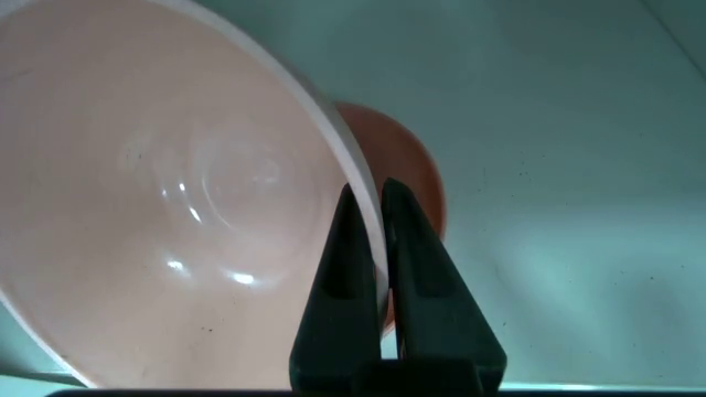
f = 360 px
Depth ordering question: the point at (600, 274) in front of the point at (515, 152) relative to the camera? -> yes
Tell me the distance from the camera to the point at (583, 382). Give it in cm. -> Estimated at 13.1 cm.
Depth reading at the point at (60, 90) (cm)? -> 12.4 cm.
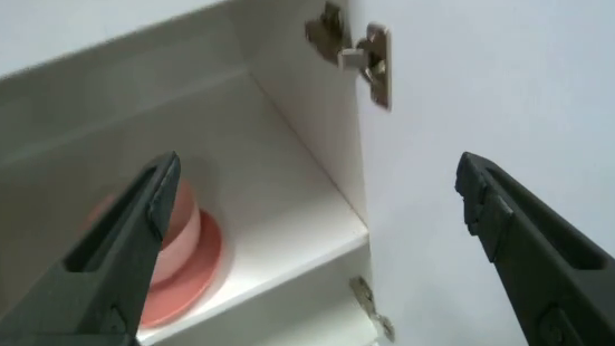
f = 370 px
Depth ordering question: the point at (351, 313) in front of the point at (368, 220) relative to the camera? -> no
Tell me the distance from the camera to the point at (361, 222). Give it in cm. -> Estimated at 43.1 cm.
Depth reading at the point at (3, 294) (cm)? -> 44.3 cm.
